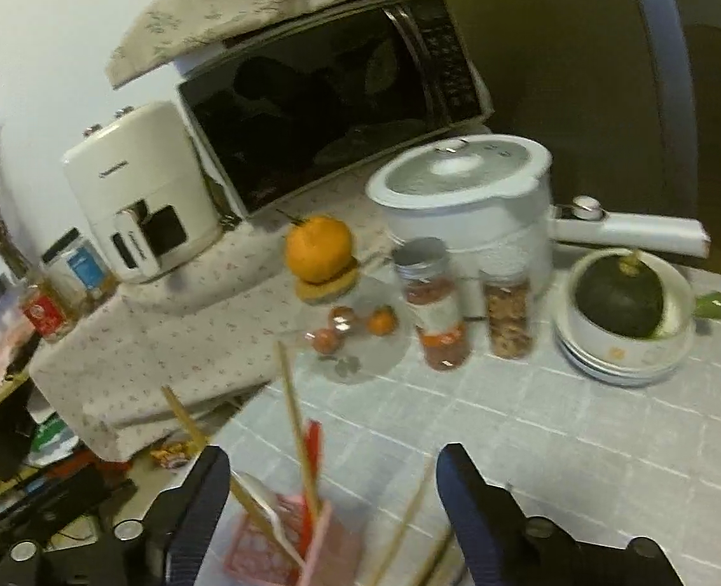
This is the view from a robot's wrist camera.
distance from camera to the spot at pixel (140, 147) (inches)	20.9
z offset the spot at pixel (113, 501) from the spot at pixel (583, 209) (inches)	13.7
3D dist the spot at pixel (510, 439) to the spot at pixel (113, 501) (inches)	38.0
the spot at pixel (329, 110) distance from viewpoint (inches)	21.5
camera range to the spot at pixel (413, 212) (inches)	16.4
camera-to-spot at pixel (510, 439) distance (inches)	13.5
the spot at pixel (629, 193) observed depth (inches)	22.7
